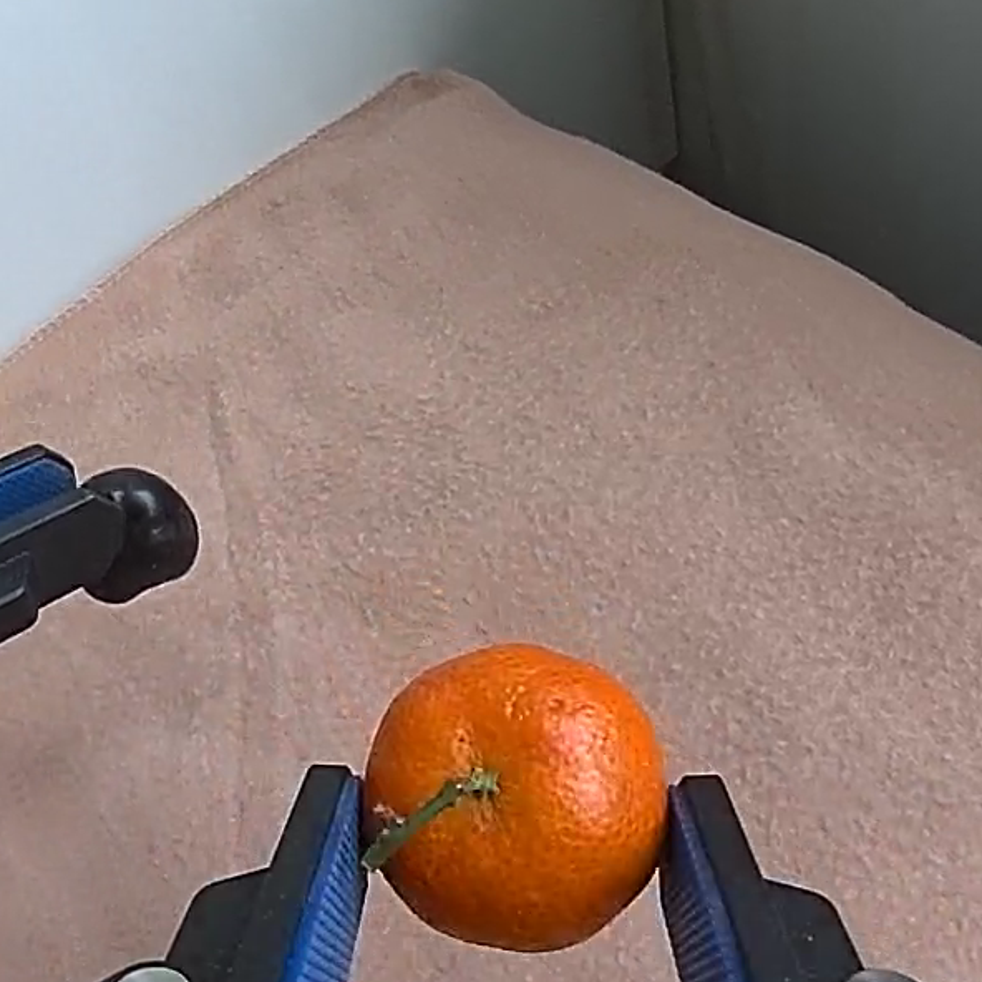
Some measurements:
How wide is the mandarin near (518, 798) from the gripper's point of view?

3.2 cm

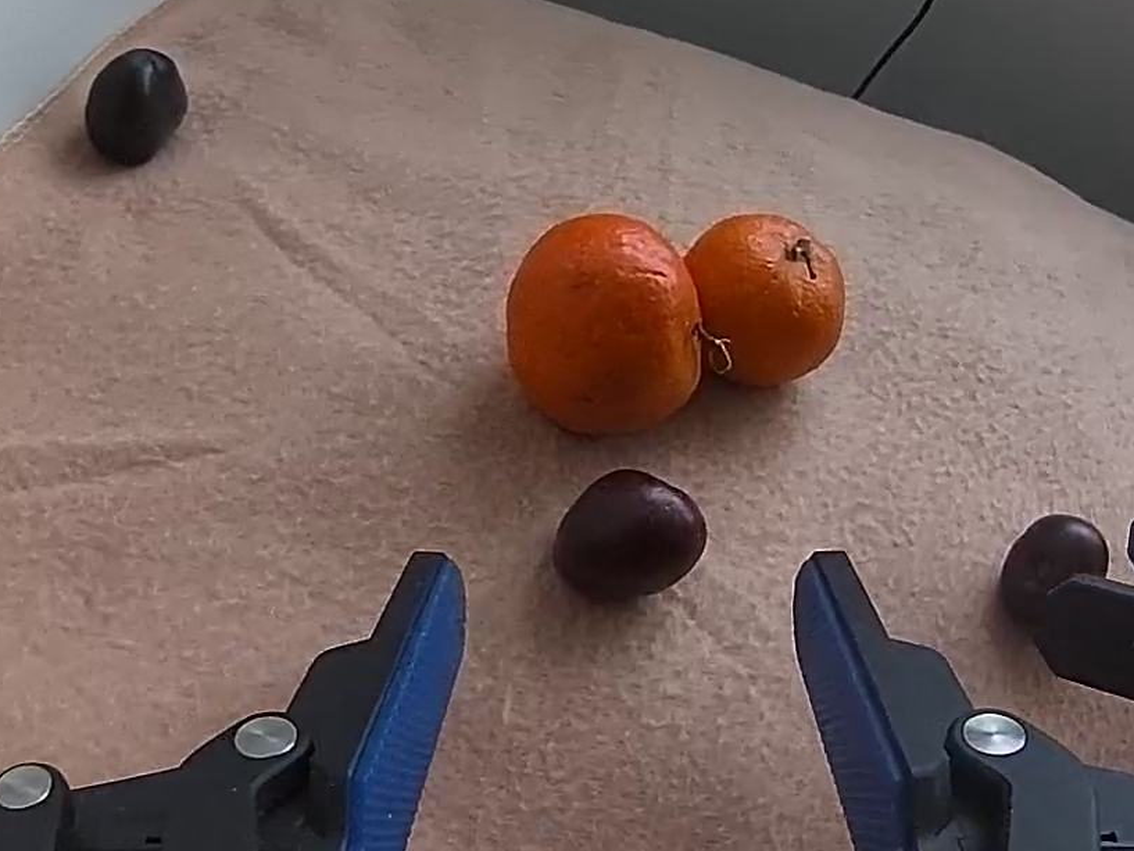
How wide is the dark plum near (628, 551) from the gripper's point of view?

2.4 cm

